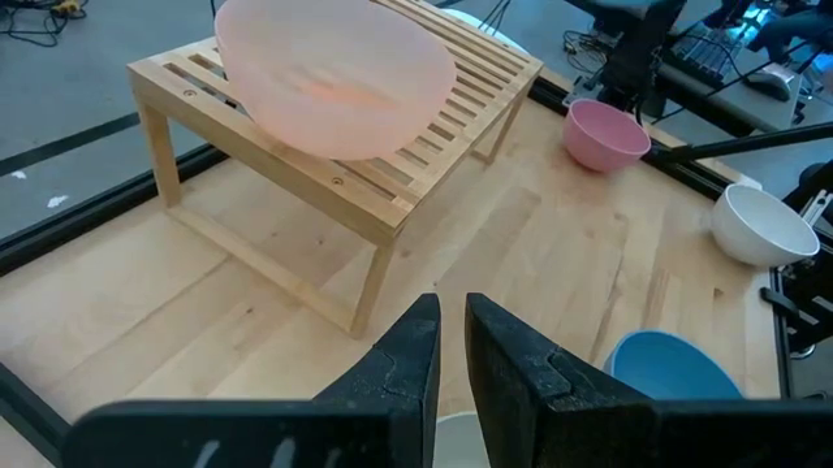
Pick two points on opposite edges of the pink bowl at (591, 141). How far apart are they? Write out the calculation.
Physical size ≈ 14.1 cm
Edge pixels: (563, 125), (646, 152)
Apparent size = √((646 - 563)² + (152 - 125)²) = 87 px
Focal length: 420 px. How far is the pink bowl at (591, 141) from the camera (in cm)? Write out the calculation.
Depth = focal length · physical size / apparent size = 420 · 14.1 / 87 = 68.1 cm
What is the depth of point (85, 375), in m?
0.327
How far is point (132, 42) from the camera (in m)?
1.982
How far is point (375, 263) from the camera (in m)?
0.328
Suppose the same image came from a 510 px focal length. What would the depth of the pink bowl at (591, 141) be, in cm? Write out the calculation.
Depth = focal length · physical size / apparent size = 510 · 14.1 / 87 = 82.7 cm
